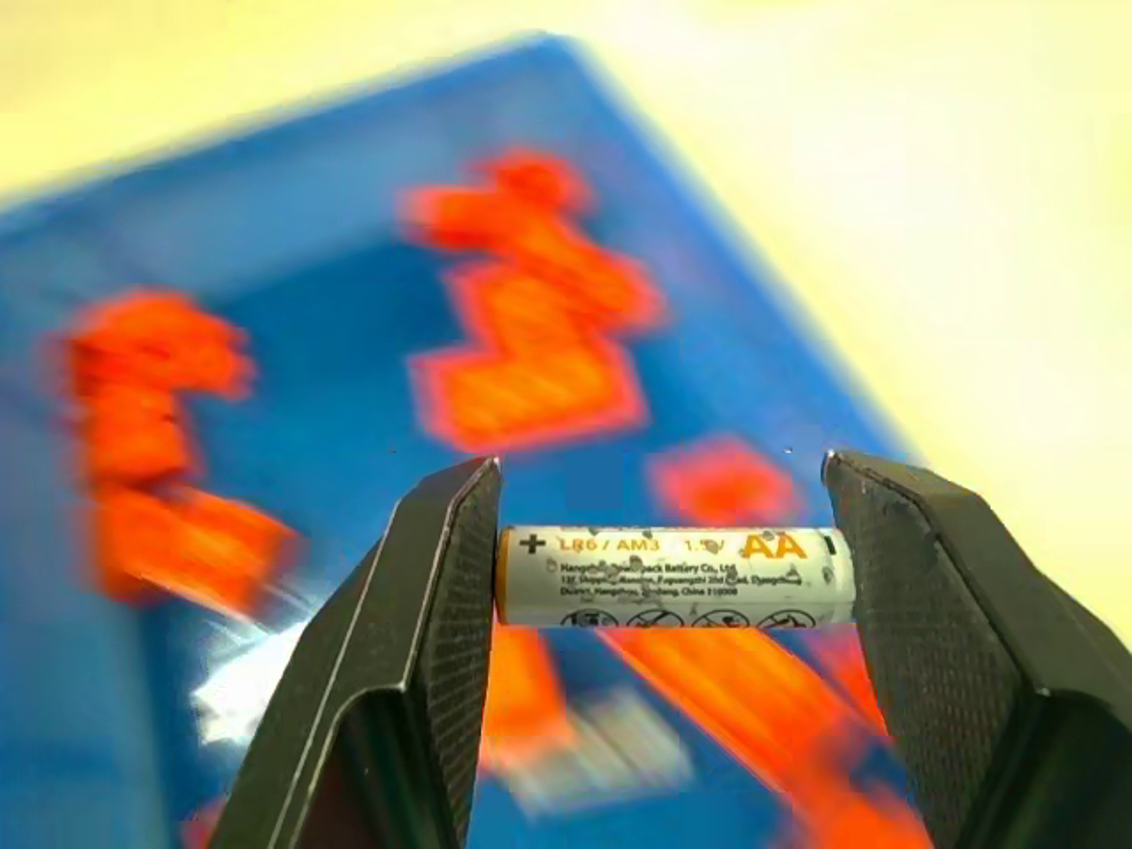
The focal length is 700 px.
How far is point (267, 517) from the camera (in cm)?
21.5
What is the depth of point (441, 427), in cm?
22.7
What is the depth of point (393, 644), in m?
0.062
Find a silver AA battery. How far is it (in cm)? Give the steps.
Position in the image: (673, 573)
Opposite edges: (497, 576), (853, 578)
Apparent span = √((853 − 497)² + (578 − 576)²) = 356 px
Physical span ≈ 4.6 cm
Depth = focal length × physical span / apparent span = 700 × 4.6 / 356 = 9.0 cm
